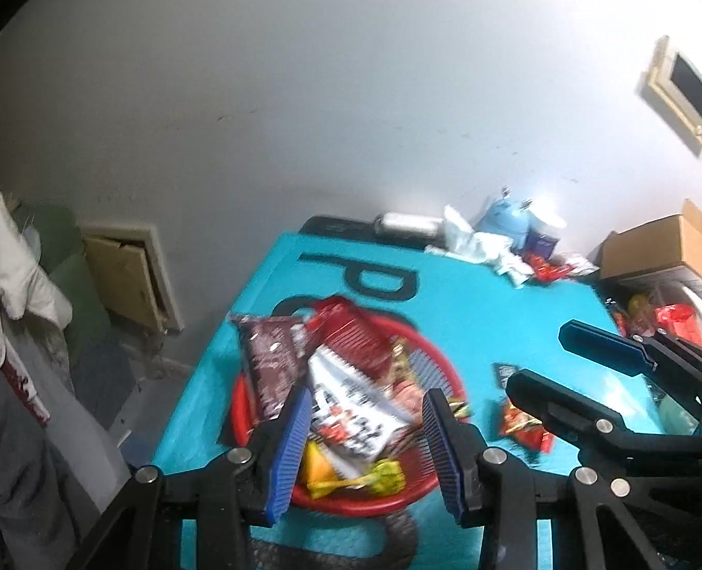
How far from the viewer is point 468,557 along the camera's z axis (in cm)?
16.5

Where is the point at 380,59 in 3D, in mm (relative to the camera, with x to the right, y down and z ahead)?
(45, -385, 441)

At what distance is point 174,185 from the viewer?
64.0cm

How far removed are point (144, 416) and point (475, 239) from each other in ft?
4.040

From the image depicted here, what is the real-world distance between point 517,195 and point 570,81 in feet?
0.853

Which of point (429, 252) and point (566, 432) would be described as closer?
point (566, 432)

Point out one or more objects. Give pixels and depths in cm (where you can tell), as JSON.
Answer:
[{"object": "red round basket", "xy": [349, 505], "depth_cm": 15.7}, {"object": "yellow candy", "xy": [359, 481], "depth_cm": 16.8}, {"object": "loose red-orange wrapper", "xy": [521, 423], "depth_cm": 24.3}, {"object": "brown packet", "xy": [272, 356], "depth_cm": 22.1}, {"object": "cardboard box", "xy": [672, 252]}, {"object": "small dark packet", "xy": [505, 371]}]

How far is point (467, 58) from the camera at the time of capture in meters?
0.410

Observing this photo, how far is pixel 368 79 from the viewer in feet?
1.531

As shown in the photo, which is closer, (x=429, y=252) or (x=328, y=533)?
(x=328, y=533)

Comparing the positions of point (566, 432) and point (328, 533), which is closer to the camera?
point (566, 432)

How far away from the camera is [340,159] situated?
0.560 meters

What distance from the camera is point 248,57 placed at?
0.461 m

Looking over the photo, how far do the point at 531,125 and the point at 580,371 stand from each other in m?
0.417

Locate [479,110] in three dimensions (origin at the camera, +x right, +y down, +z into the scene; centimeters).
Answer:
(21.6, -30.6, 46.0)

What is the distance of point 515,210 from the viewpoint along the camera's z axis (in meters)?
0.489

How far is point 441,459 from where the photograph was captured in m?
0.082

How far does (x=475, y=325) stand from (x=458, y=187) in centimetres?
28.6
